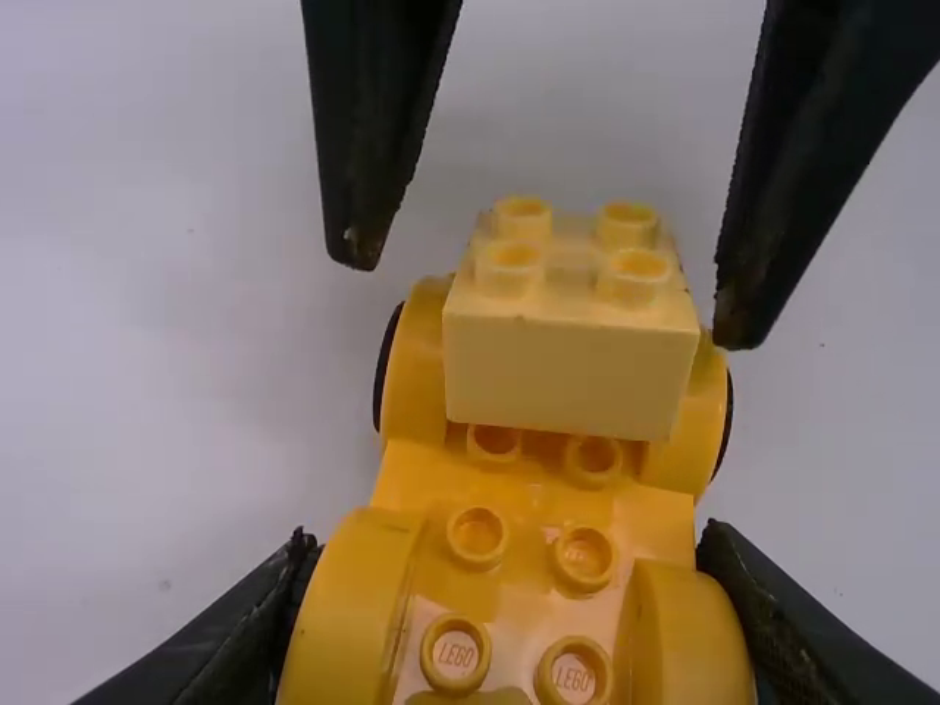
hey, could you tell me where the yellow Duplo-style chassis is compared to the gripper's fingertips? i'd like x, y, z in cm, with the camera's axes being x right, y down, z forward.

(1.2, -1.1, -0.4)

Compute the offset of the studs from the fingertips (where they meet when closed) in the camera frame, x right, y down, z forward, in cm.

(-0.4, 0.5, -1.8)

